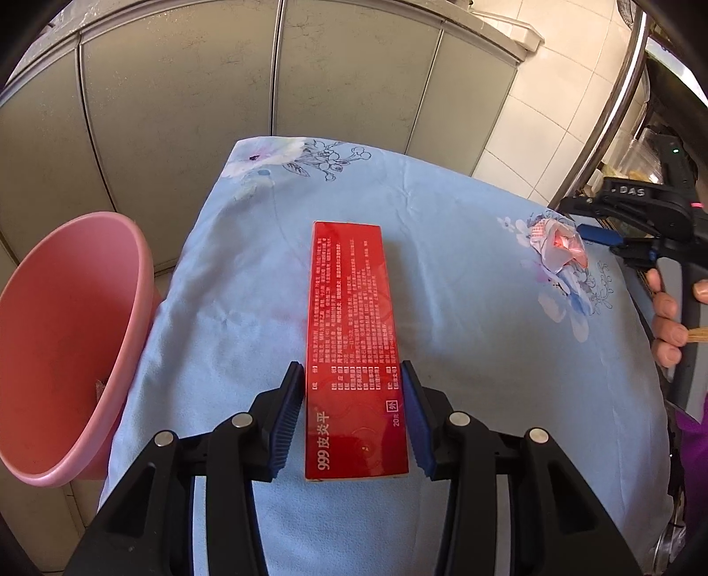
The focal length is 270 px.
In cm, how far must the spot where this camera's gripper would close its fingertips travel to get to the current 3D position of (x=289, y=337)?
3.6

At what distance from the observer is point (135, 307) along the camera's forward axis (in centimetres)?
11.1

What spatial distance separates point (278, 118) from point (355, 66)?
0.21 m

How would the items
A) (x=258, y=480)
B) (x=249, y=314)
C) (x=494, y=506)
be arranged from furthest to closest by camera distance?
1. (x=249, y=314)
2. (x=258, y=480)
3. (x=494, y=506)

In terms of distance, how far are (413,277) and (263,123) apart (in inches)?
20.44

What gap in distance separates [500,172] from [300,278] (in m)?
0.98

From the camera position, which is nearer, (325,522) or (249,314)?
(325,522)

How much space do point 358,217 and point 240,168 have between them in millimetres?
120

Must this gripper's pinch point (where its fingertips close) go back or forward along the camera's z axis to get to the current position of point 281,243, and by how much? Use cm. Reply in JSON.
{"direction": "forward", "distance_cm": 4.1}

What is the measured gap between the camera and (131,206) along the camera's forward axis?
43.9 centimetres

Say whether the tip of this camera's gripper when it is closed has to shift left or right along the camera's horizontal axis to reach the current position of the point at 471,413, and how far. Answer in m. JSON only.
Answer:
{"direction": "right", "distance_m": 0.065}

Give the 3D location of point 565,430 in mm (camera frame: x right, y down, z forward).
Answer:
(147, 89, 129)

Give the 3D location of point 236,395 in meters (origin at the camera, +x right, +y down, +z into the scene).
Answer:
(-0.054, 0.044, 0.114)

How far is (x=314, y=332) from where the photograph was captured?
0.378 feet

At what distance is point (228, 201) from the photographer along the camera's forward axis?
173 mm

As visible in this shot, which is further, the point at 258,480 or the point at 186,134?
the point at 186,134

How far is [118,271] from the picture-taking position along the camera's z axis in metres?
0.19

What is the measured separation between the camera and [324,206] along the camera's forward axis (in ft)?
0.66

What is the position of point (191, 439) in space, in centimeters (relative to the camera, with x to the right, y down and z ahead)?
(-5.2, 4.5, 7.0)

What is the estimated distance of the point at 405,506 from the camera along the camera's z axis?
0.319 ft

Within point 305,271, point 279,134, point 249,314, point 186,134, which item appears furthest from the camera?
point 279,134

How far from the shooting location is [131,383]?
0.10 metres

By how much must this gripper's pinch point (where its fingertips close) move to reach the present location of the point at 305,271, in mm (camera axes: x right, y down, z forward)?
(-28, -53, 32)

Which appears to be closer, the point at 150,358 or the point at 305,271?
the point at 150,358

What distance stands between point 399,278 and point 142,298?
0.510ft

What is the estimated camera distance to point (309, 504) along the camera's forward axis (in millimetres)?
92

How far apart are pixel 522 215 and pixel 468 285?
0.505 feet
